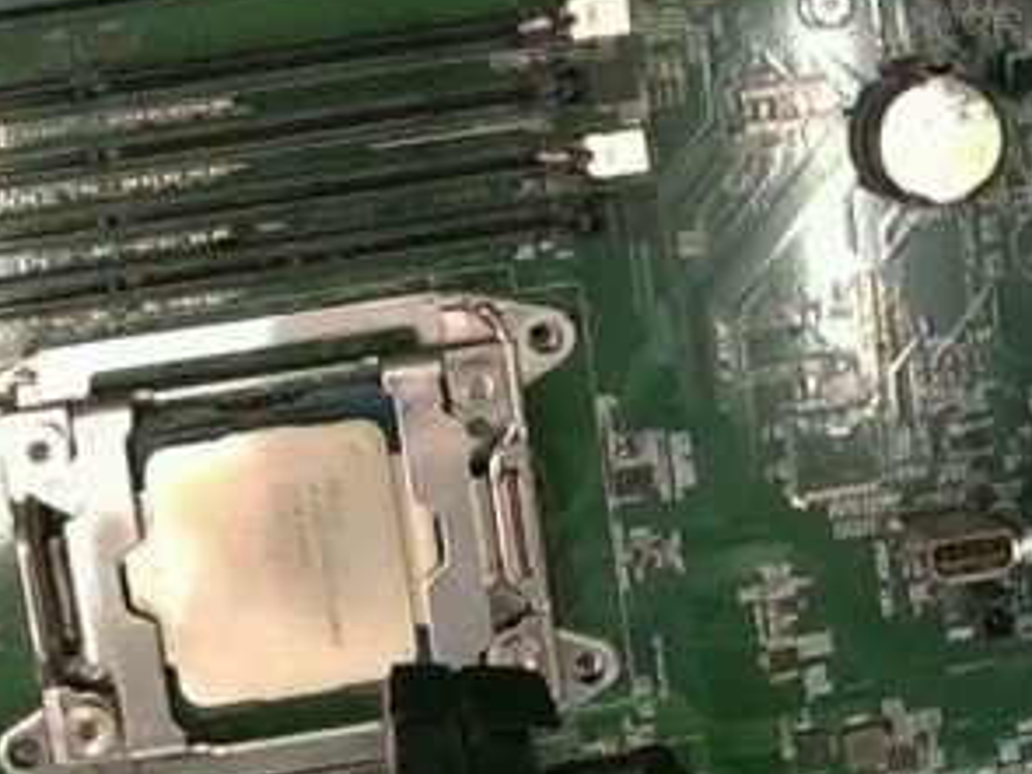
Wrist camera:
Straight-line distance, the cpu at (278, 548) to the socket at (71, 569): 3 cm.
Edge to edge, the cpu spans 5 cm.
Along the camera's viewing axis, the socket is 22 cm out.
